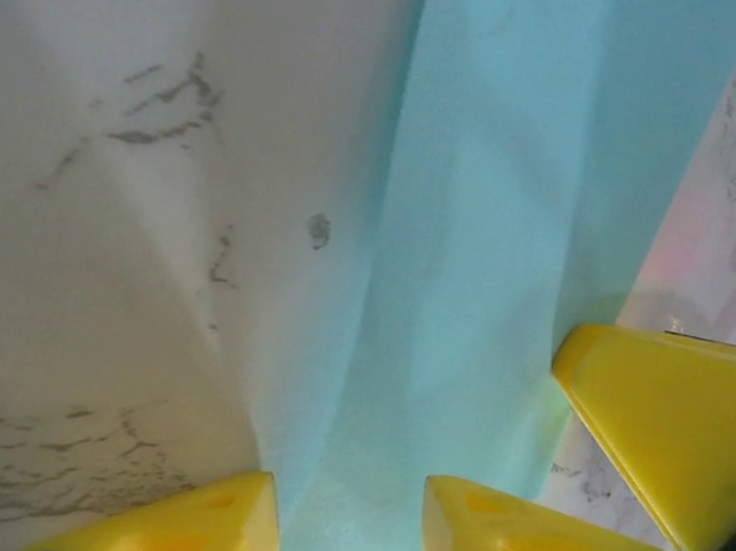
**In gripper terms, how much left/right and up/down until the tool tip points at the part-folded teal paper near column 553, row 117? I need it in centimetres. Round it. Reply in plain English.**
Move the gripper 4 cm to the right and 6 cm up.

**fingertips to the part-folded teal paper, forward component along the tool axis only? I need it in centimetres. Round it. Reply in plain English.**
Around 4 cm to go.

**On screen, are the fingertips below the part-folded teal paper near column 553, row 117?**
Yes.

